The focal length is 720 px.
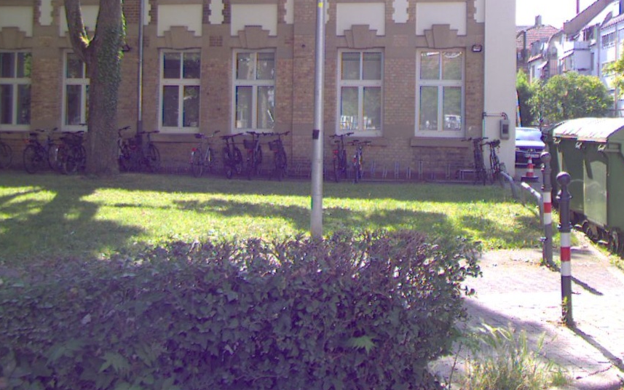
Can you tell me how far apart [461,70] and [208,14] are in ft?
22.9

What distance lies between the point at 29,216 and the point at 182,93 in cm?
1539

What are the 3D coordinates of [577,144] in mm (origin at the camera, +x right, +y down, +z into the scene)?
(3254, -596, 8695)

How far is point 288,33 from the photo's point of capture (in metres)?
18.9

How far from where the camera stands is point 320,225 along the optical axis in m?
8.18

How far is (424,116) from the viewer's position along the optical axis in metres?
19.1

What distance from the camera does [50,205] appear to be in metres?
9.60

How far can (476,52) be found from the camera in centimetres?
1810

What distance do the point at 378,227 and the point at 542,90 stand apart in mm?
74380

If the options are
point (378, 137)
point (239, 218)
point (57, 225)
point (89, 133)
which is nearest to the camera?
point (57, 225)

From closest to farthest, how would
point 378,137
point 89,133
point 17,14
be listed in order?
1. point 89,133
2. point 378,137
3. point 17,14

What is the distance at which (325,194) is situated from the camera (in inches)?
435

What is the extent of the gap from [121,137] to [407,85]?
7882 mm

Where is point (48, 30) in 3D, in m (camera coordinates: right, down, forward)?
(-7.41, -4.43, 19.99)

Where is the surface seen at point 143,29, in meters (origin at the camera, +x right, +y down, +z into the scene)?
(-4.66, -4.39, 19.53)

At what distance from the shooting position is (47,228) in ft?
25.4

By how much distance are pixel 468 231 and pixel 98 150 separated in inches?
327

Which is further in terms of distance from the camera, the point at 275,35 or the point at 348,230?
the point at 275,35

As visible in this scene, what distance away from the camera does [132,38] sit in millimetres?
19529

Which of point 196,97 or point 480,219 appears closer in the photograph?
point 480,219

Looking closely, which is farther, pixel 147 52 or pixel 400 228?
pixel 147 52

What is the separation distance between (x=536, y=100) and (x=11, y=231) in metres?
77.0

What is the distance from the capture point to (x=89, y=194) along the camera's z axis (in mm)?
10747
